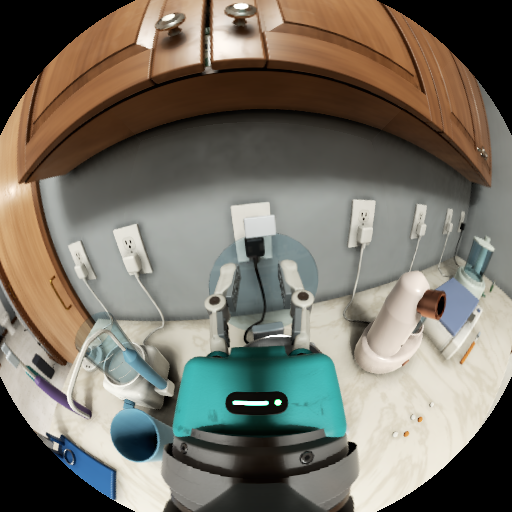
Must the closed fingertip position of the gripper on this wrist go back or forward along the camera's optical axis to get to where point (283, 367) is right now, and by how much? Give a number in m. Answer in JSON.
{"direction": "back", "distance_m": 0.071}

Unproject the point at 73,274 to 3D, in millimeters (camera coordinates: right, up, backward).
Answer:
(-571, -58, -310)

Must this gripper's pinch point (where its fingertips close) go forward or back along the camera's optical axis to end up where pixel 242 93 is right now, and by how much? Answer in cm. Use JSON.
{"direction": "forward", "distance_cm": 3.6}

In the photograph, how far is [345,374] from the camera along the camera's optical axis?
0.806 ft

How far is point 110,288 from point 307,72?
23.65 inches

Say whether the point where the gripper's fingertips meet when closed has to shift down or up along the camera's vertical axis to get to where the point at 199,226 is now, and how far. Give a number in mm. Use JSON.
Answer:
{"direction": "up", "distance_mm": 73}

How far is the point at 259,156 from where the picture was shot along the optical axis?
26.8 cm

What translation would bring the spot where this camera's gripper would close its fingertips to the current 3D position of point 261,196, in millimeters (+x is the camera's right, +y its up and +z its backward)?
(8, 126, -184)

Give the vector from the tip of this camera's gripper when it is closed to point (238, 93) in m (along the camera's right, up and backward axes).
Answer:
(-0.026, 0.234, -0.035)

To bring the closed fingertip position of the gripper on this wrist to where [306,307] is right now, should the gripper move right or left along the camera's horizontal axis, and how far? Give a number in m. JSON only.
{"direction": "right", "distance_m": 0.025}

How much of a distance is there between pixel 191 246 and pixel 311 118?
351 mm

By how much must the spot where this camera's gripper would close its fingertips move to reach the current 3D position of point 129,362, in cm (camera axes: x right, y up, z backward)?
(-17.1, -12.6, -3.3)

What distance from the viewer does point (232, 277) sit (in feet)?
0.36

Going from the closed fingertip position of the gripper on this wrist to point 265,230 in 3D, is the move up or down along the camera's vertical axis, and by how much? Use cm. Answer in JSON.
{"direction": "up", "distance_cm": 4.5}

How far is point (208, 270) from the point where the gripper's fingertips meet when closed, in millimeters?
263

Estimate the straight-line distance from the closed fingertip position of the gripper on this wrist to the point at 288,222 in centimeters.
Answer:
23.7

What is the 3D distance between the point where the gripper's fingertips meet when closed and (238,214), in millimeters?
209

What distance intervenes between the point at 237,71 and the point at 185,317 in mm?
509

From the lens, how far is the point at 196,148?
0.810 ft

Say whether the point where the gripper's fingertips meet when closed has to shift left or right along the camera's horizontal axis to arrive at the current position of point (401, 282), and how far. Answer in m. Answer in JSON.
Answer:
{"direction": "right", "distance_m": 0.209}
